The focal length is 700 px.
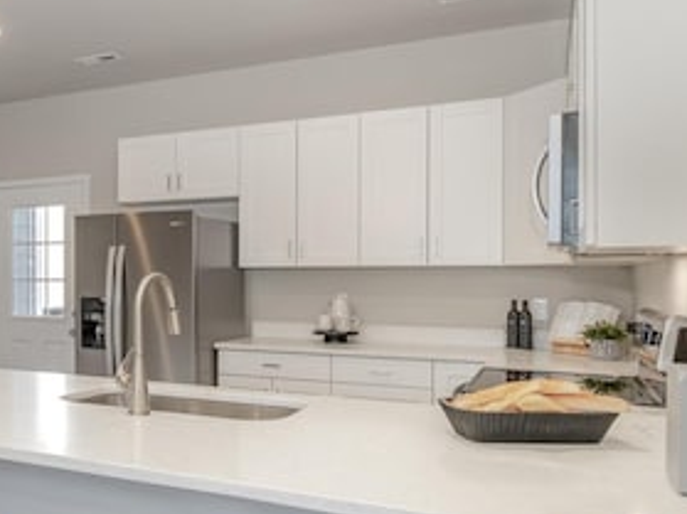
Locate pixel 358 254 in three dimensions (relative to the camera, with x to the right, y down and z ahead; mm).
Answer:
(43, -9, 4086)

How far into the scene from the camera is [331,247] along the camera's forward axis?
4118 millimetres

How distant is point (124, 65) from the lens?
4496mm

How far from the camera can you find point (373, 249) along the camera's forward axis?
160 inches

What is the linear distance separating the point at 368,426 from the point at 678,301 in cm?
160

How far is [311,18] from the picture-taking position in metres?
3.92

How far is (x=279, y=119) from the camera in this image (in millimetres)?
4690

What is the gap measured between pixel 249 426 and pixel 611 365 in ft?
7.49

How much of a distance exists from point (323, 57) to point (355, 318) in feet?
5.46

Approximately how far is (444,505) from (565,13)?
3550 millimetres

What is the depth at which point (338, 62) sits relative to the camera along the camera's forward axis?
4.59 metres

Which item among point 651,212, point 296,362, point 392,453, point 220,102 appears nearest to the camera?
point 392,453

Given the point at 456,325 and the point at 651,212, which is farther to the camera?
the point at 456,325

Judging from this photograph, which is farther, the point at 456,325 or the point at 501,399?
the point at 456,325

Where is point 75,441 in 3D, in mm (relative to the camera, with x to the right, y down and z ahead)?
(-605, 419, 1475)

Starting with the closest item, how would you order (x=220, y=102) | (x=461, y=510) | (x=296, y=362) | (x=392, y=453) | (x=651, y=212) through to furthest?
1. (x=461, y=510)
2. (x=392, y=453)
3. (x=651, y=212)
4. (x=296, y=362)
5. (x=220, y=102)

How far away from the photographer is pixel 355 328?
171 inches

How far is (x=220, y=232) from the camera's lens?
4.20m

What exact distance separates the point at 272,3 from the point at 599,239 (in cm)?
240

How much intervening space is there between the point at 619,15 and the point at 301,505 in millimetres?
1343

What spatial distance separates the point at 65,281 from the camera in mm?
5031

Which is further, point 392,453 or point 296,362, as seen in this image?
point 296,362

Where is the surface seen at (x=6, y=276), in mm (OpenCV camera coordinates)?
(-2716, 151, 5193)
